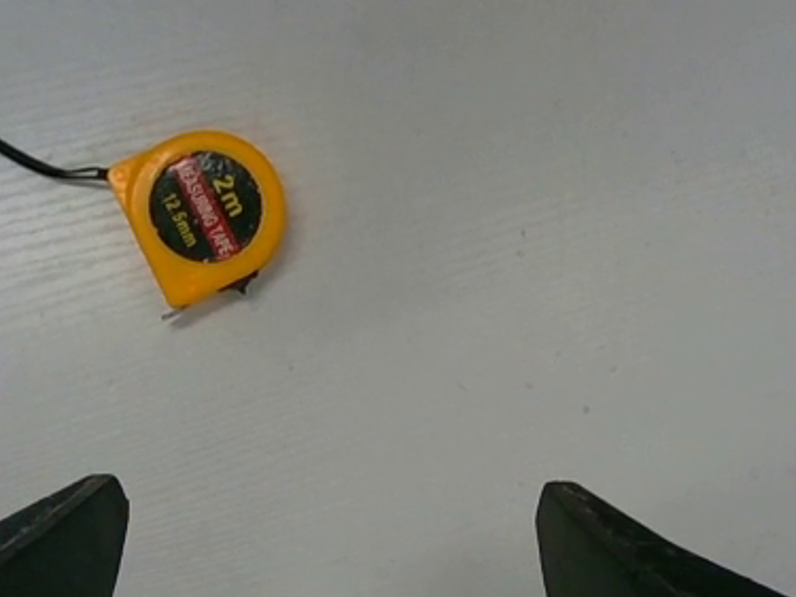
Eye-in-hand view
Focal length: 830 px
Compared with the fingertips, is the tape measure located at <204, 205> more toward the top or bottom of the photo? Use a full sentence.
The tape measure located at <204, 205> is closer to the top edge than the fingertips.
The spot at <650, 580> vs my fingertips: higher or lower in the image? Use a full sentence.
In the image, the spot at <650, 580> appears lower than the fingertips.
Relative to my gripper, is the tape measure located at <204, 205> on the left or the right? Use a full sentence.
To bring the tool in line with the tape measure located at <204, 205>, nudge it left.
